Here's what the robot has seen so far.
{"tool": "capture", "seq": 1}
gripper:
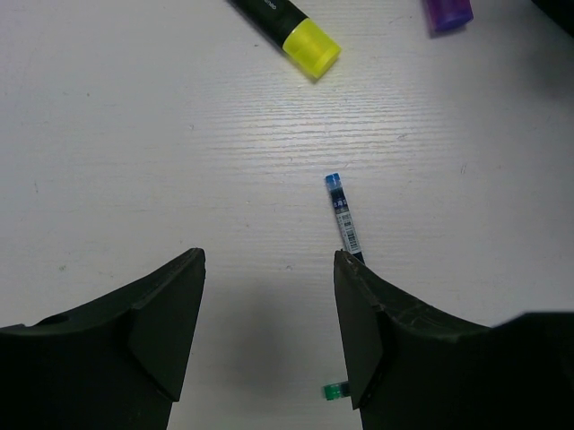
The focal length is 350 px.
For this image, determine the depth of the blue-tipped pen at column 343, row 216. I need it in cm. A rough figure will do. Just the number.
24
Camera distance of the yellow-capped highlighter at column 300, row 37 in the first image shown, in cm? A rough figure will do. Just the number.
23
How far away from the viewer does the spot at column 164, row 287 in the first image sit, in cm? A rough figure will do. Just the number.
10
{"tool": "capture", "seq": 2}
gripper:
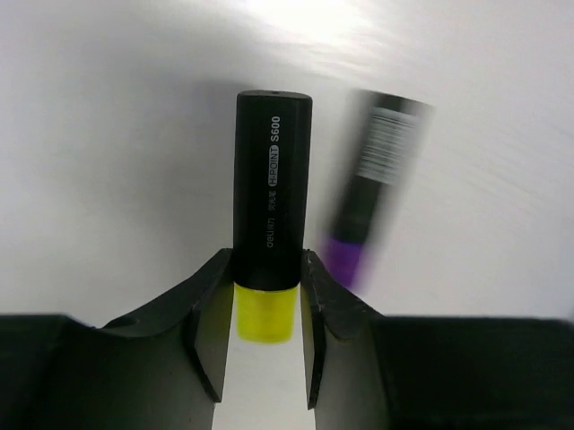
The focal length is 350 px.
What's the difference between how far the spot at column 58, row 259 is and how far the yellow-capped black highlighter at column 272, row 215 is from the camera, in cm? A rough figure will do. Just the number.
6
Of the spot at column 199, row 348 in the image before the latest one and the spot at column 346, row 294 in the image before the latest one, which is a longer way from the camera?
spot at column 199, row 348 in the image before the latest one
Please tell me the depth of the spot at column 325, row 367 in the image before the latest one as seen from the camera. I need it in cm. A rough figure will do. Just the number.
26
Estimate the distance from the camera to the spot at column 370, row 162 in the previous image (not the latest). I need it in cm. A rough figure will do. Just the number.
25
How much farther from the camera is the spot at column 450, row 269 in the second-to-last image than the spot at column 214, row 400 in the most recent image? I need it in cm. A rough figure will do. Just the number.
15
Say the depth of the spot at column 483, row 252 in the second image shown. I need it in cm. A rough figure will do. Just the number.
23
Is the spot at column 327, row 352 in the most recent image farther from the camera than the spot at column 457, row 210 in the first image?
No
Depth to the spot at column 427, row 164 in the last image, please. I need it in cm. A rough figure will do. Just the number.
19
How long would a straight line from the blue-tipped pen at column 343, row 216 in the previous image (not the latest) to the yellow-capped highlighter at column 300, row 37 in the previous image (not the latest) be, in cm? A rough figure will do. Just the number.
12
